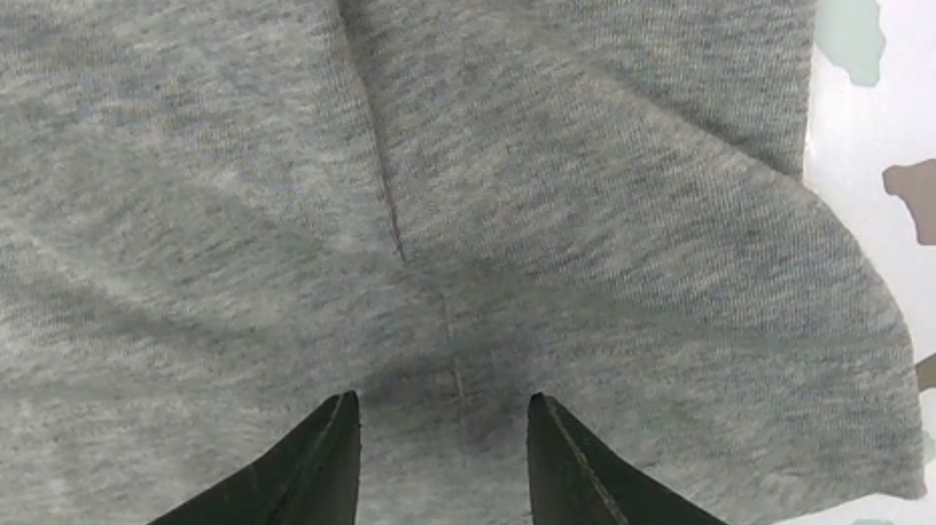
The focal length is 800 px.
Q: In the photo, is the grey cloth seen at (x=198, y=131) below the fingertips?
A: No
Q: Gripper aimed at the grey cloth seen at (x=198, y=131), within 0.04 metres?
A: No
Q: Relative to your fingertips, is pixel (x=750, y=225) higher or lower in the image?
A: Higher
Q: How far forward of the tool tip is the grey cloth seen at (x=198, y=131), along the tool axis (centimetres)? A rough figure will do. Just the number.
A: 3
